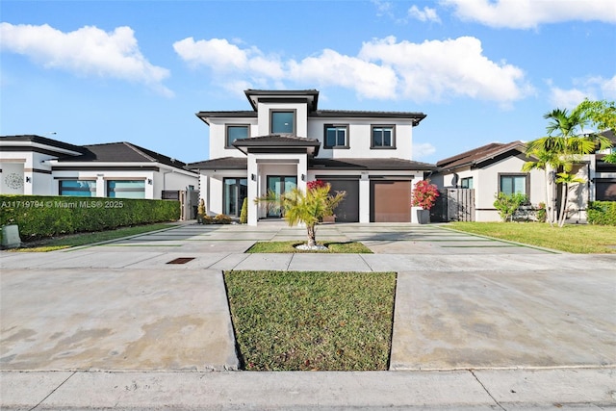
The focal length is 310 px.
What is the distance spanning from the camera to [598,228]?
15.6 meters

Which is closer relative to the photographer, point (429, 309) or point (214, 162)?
point (429, 309)

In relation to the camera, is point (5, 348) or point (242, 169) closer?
point (5, 348)

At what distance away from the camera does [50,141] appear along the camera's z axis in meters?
23.3

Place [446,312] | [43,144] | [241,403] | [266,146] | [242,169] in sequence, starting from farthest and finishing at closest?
[43,144] → [242,169] → [266,146] → [446,312] → [241,403]

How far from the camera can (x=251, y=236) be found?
12211mm

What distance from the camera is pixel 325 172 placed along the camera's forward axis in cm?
1902

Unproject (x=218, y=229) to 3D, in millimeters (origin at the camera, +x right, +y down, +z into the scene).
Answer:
(-4330, 1170, 14891)

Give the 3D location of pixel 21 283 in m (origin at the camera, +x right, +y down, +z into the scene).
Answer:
(-5.14, 1.40, 5.50)

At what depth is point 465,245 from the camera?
394 inches

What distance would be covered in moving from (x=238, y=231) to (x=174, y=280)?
8331mm

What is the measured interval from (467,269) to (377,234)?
654cm

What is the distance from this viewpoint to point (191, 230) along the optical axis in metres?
14.6

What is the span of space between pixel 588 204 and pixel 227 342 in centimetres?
2344

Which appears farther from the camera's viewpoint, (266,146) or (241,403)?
(266,146)

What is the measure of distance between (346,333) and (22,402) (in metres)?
2.96

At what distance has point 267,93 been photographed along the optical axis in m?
18.4

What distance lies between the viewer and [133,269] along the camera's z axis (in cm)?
651

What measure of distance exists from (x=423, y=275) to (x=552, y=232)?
37.6ft

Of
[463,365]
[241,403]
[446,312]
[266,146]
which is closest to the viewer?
[241,403]

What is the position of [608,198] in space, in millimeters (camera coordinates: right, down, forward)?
(19142, -429, 19484)

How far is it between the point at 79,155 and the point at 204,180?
1285 centimetres

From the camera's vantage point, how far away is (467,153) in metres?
26.8
